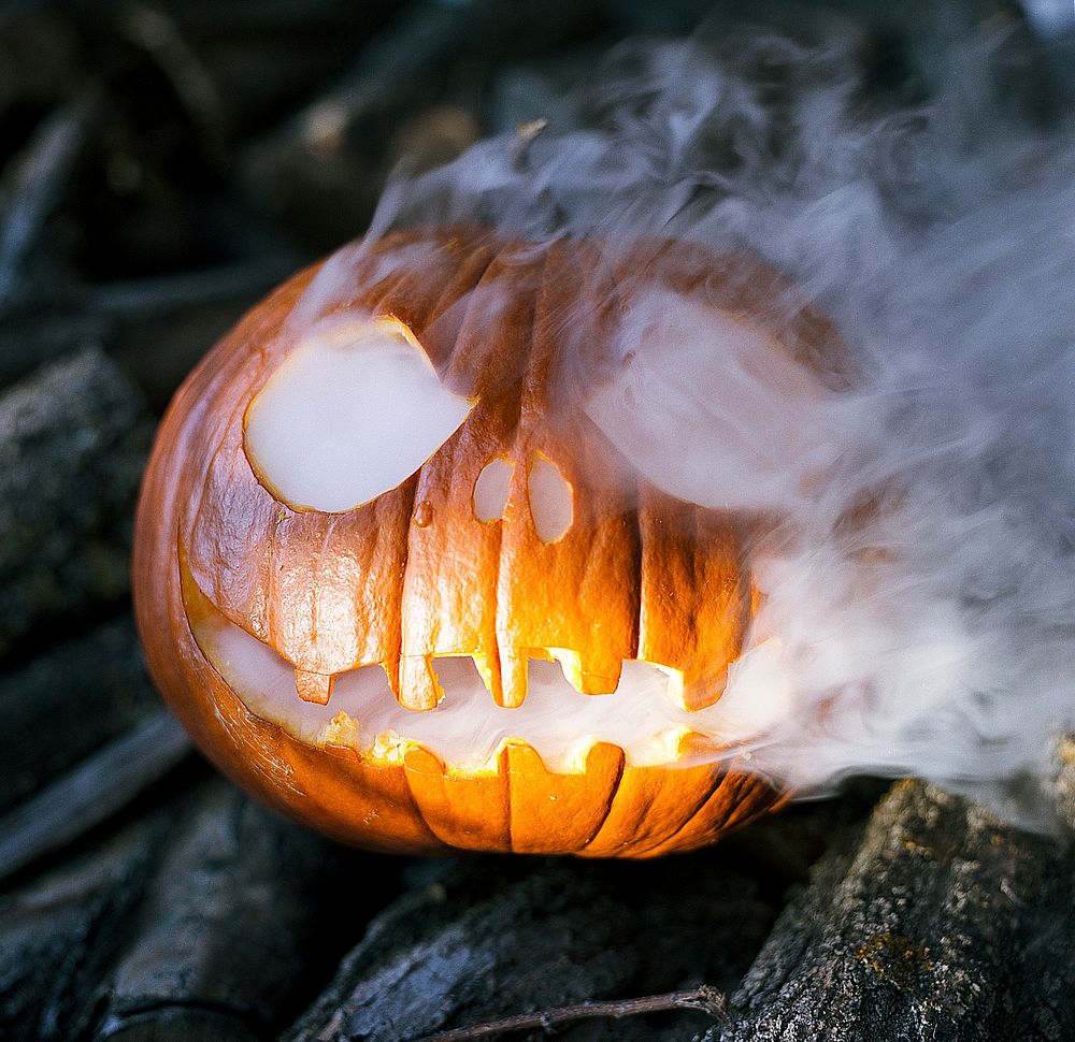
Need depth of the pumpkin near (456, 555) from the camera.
about 54.4 centimetres

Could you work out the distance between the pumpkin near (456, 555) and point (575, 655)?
about 5.6 centimetres

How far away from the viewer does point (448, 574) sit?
about 54.3 centimetres

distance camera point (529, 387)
about 55.9 centimetres

